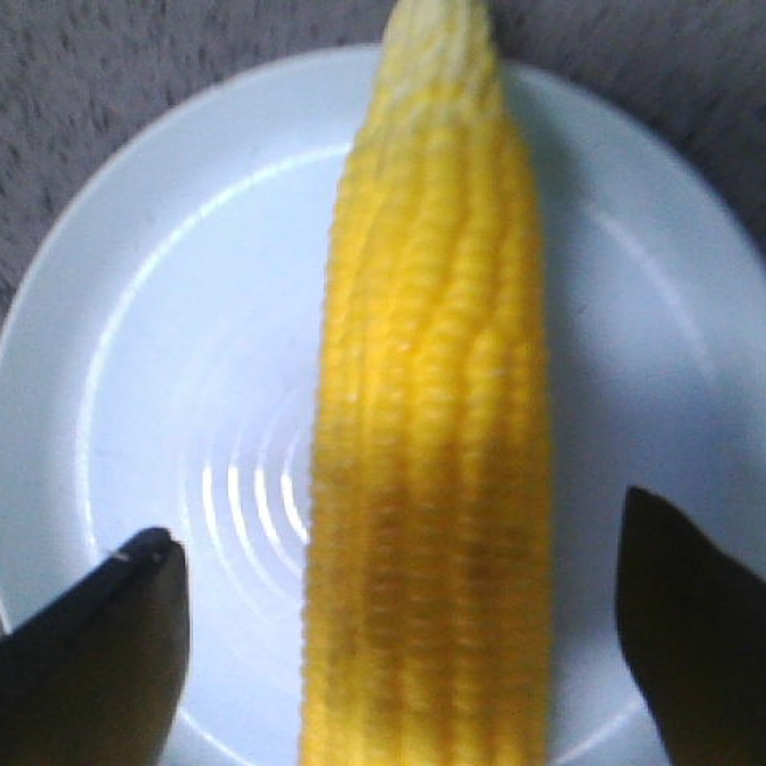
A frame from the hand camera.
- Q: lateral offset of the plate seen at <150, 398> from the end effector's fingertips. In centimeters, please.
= 6.4 to the left
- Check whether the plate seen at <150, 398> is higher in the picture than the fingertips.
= yes
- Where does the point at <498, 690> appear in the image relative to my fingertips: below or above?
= below
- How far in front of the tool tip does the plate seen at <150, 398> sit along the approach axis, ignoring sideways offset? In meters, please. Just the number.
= 0.082
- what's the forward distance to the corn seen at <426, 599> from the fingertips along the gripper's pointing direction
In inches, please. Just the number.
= 0.5
